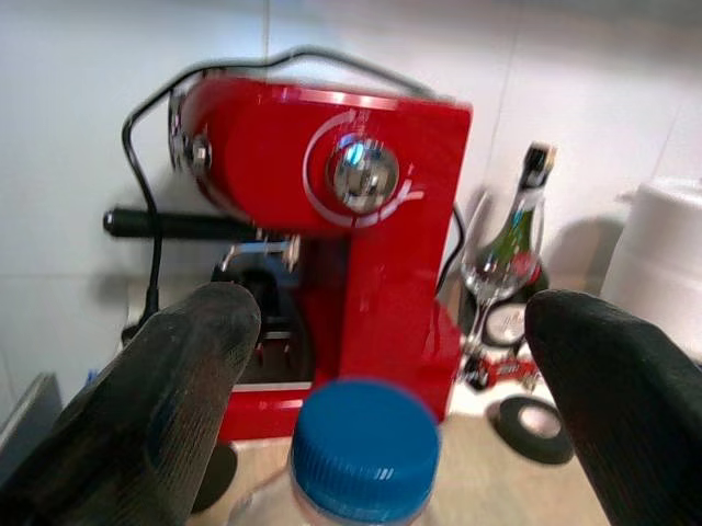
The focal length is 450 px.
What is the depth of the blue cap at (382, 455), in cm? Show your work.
True size ≈ 3.2 cm
Edge pixels: (293, 438), (437, 467)
Size in pixels = sqrt((437 - 293)^2 + (467 - 438)^2) = 147 px
Depth = focal length * true size / size in pixels = 450 * 3.2 / 147 = 9.8 cm
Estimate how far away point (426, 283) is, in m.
0.363
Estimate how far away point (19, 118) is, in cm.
42.1
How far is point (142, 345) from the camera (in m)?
0.069
